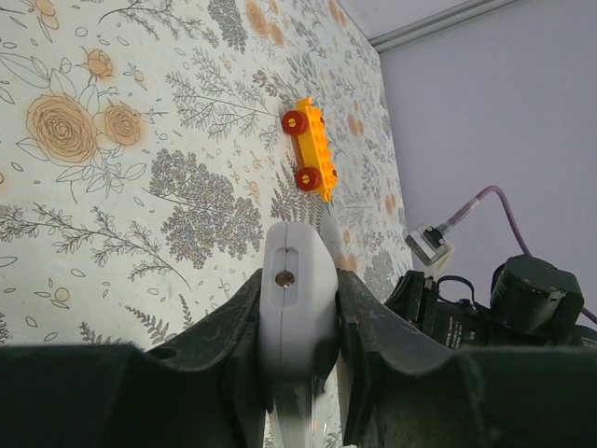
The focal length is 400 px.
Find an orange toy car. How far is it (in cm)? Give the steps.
Position in the image: (302, 120)
Opposite edges: (297, 102), (321, 197)
Apparent size = sqrt((321 - 297)^2 + (197 - 102)^2) = 98 px
True size: about 11.2 cm
Distance from the camera = focal length * true size / apparent size = 400 * 11.2 / 98 = 45.7 cm
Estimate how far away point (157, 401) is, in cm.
4.3
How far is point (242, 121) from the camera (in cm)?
38.4
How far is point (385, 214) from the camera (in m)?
0.74
